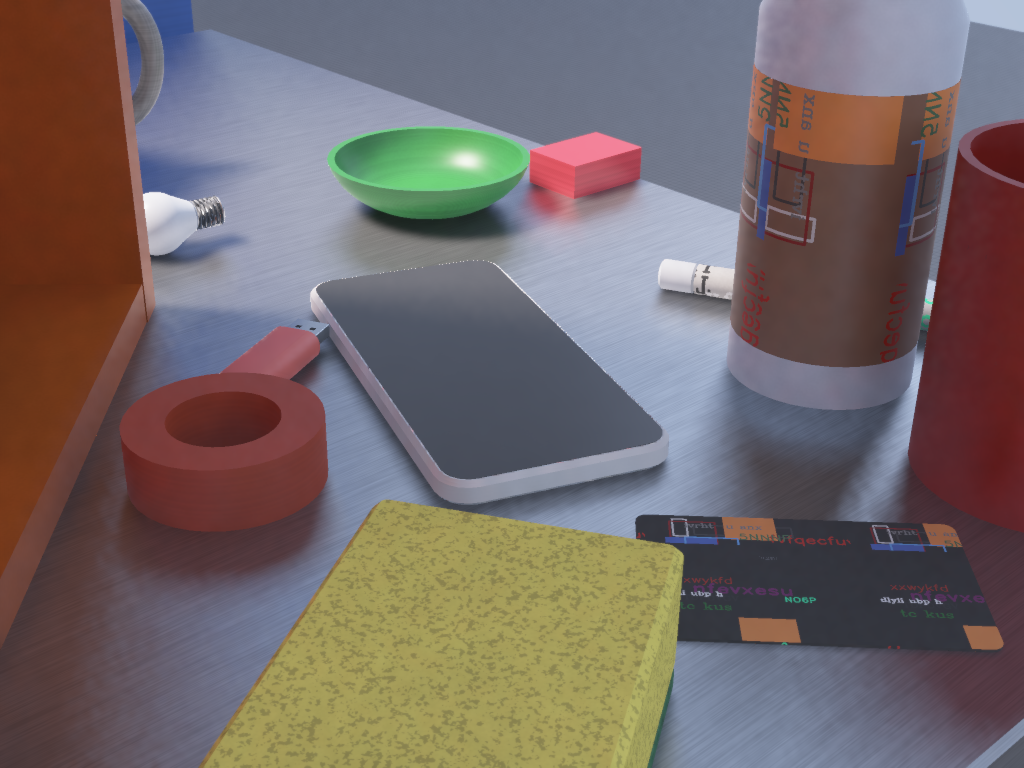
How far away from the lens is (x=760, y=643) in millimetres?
334

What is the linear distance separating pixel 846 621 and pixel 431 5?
16.499 ft

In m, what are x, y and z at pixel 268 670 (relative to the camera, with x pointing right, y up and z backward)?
(-0.046, -0.054, -0.264)

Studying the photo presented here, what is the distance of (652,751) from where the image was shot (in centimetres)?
29.4

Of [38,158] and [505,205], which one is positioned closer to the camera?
[38,158]

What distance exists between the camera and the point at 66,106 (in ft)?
1.49

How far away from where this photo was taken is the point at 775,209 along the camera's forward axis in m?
0.42

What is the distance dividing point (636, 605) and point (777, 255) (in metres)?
0.17

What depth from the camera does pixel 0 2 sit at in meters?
0.44

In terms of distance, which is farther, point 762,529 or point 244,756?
point 762,529

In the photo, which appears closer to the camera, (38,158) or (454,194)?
(38,158)

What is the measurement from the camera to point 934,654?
33.2cm

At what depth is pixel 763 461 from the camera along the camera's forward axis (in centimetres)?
41.0

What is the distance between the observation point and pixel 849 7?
387mm

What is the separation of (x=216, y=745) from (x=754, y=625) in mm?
144

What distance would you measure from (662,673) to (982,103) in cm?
413.9

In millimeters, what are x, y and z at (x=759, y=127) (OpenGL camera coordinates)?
(74, 77, -419)
